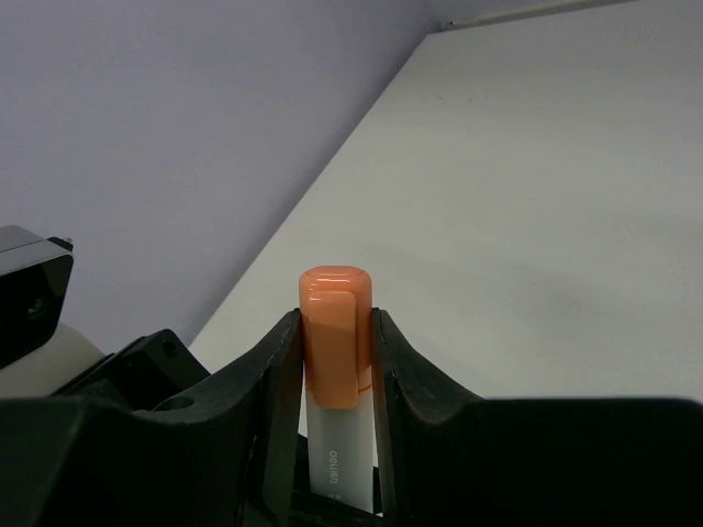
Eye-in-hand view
Prompt: What is the direct line distance between the spot at (551, 335) and the orange cap seen at (335, 339)? A rough figure will do.
Response: 218 millimeters

Prompt: From the camera's point of view, which is nearer: the spot at (337, 124) or the orange cap seen at (335, 339)?
Response: the orange cap seen at (335, 339)

Prompt: Distance of the spot at (551, 335) from the lens? A rough figure will do.
Response: 302 millimeters

Prompt: camera-to-spot at (558, 63) minus camera-to-spot at (522, 240)? A rough figure will do.
Response: 92 millimeters

Prompt: The spot at (99, 85) vs the spot at (491, 340), which is nearer the lens?
Response: the spot at (491, 340)

